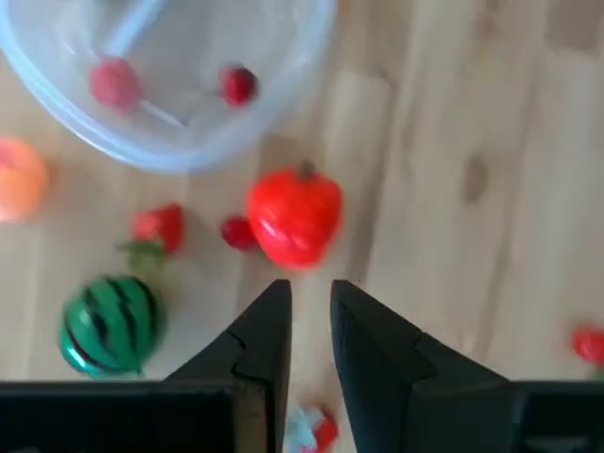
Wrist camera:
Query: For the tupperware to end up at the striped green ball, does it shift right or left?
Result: left
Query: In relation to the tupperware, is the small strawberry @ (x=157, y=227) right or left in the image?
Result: left
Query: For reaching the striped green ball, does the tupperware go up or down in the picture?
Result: down
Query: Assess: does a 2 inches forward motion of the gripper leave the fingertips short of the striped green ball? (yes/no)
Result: yes
